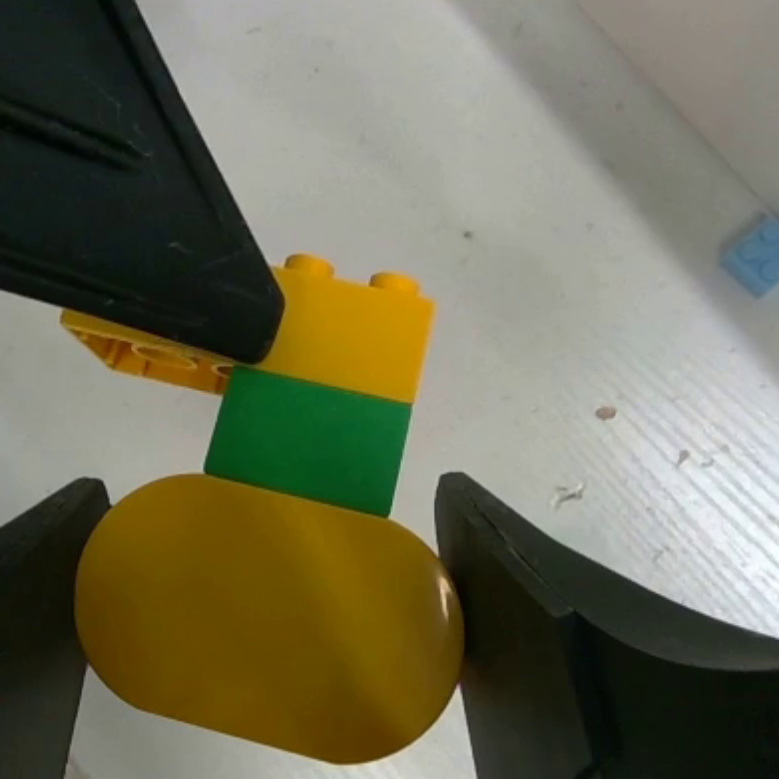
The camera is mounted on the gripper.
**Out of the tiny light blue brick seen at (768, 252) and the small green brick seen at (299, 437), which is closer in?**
small green brick

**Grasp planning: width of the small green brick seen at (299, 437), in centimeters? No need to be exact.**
2

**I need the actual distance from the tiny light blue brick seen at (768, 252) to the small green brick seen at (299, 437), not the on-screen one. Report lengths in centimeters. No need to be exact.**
17

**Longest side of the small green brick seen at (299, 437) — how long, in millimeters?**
30

